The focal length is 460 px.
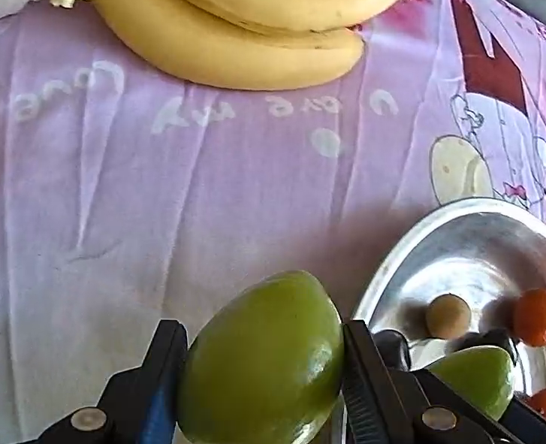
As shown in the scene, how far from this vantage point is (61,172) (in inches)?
7.36

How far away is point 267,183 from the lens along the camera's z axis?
22.5cm

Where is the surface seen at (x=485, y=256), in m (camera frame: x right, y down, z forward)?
(0.135, 0.022, 0.271)

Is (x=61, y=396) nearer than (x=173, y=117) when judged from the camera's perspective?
Yes

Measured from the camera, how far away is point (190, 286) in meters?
0.20

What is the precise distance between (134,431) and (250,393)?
0.03 m

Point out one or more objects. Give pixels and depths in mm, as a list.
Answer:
- steel bowl (470,225): 247 mm
- pink cartoon sheet (34,225): 177 mm
- green fruit (261,369): 97 mm

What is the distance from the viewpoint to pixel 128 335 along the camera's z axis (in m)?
0.18

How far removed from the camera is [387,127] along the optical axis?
26.8 centimetres

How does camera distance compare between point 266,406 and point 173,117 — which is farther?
point 173,117

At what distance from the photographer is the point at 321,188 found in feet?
0.77

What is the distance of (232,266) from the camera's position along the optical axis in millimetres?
207

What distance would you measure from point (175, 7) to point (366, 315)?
0.17 m

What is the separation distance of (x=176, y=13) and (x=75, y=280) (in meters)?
0.13

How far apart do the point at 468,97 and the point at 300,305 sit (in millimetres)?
277

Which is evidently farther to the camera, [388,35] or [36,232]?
[388,35]

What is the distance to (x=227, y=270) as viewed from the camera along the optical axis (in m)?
0.21

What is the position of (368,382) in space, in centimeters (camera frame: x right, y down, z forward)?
(2.1, 3.4, 9.4)
